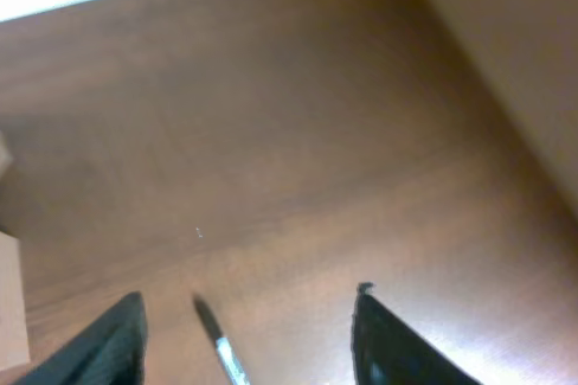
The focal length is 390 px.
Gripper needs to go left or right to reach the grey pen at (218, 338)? left
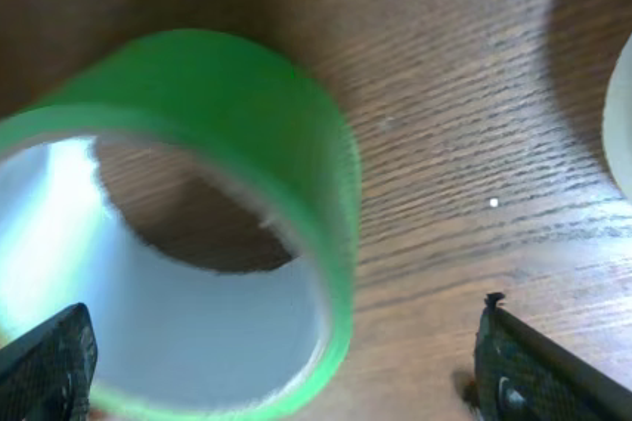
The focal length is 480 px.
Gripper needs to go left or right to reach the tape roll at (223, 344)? left
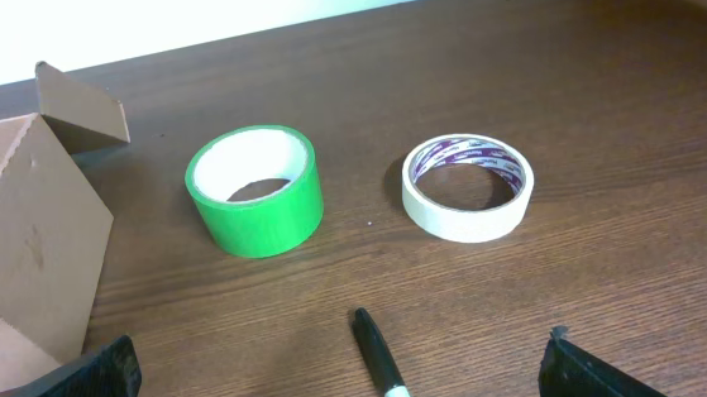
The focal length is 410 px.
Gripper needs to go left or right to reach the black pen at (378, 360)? right
